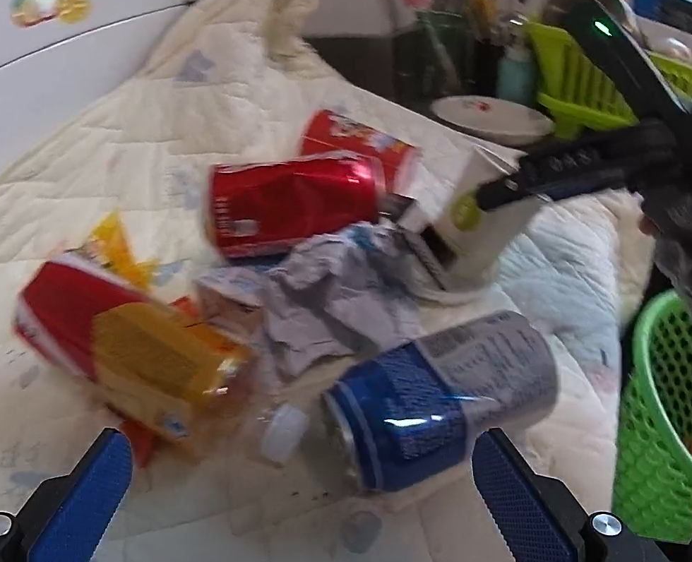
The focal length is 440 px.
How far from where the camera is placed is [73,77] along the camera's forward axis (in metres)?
0.366

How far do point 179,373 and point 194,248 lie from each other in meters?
0.220

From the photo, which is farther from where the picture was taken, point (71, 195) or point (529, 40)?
point (529, 40)

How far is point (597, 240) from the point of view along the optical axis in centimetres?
37.1

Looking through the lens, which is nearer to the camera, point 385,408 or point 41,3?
point 385,408

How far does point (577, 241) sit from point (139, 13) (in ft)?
1.804

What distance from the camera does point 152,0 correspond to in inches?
16.89

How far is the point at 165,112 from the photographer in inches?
16.95

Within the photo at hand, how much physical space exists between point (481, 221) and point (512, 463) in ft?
0.690

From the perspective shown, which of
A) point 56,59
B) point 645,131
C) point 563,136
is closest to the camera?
point 645,131

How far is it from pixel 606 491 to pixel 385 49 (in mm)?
729

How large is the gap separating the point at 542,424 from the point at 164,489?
22.1cm

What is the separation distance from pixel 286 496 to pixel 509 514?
0.146 metres

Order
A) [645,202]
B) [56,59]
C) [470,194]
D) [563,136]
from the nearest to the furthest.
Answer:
[645,202], [470,194], [56,59], [563,136]

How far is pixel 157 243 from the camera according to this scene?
391 mm

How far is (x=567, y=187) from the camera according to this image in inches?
7.62

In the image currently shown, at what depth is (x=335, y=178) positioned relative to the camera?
26.0 centimetres

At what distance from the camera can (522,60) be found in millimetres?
632

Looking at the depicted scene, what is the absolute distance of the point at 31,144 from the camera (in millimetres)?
343

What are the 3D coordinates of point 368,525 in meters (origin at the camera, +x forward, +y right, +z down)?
(0.191, 0.014, 0.120)

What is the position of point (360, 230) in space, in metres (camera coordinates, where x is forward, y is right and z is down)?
(0.252, 0.009, -0.029)

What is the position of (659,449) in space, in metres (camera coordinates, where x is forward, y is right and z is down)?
(0.270, 0.263, 0.130)

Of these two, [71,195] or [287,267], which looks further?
[71,195]
